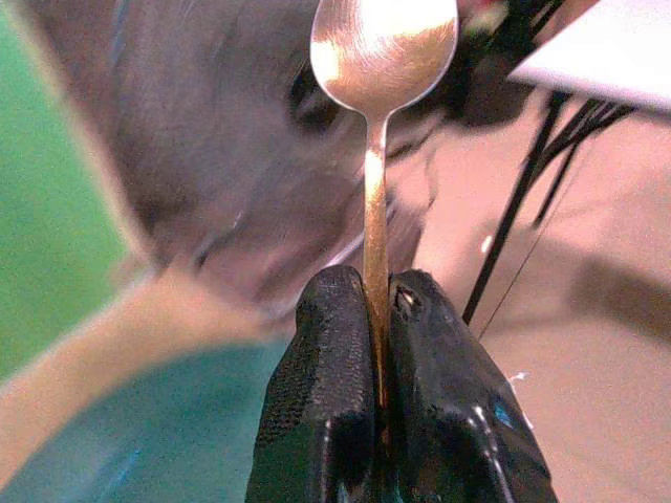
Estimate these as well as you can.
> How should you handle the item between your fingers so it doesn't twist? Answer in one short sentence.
Keep a firm, steady grip on the handle and move slowly so it doesn't rotate.
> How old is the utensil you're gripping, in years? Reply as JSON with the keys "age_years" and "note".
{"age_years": null, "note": "The age can't be told from the photo."}
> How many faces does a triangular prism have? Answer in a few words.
Five faces
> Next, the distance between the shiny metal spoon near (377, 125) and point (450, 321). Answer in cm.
6.5 centimetres
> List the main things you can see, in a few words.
Spoon, black gripper fingers, teal round surface, white tabletop, thin black legs, green area
